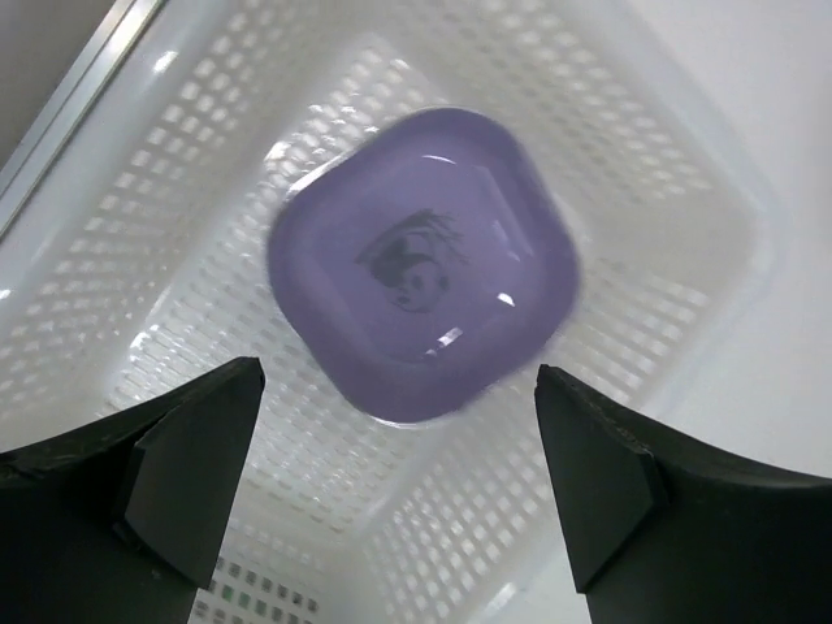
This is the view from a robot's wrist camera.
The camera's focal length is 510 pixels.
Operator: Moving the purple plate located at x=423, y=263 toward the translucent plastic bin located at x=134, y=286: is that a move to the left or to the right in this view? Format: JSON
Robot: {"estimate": "left"}
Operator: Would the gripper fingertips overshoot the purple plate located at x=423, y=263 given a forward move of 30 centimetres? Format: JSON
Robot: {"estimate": true}
